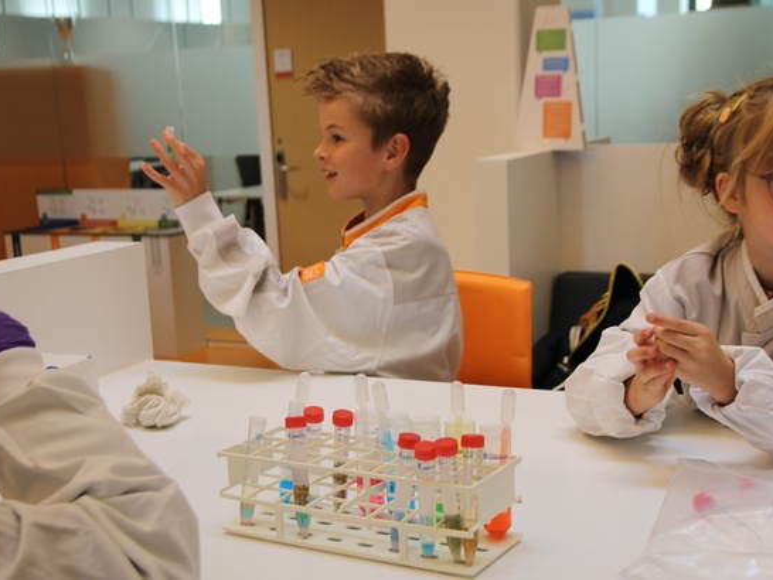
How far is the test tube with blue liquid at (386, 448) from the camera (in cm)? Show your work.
Opposite edges: (383, 382), (382, 503)
Real size: about 15.7 cm
Size in pixels = sqrt((383 - 382)^2 + (503 - 382)^2) = 121 px
Focal length: about 1040 px
Distance = focal length * real size / size in pixels = 1040 * 15.7 / 121 = 134.9 cm
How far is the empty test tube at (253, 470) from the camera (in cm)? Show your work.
Opposite edges: (258, 415), (247, 525)
Real size: about 13.7 cm
Size in pixels = sqrt((258 - 247)^2 + (525 - 415)^2) = 111 px
Distance = focal length * real size / size in pixels = 1040 * 13.7 / 111 = 128.4 cm
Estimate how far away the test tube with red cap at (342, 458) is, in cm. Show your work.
Opposite edges: (340, 408), (340, 508)
Real size: about 12.8 cm
Size in pixels = 508 - 408 = 100 px
Distance = focal length * real size / size in pixels = 1040 * 12.8 / 100 = 133.1 cm
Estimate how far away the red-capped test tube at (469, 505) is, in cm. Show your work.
Opposite edges: (471, 432), (471, 562)
Real size: about 14.2 cm
Size in pixels = 562 - 432 = 130 px
Distance = focal length * real size / size in pixels = 1040 * 14.2 / 130 = 113.6 cm
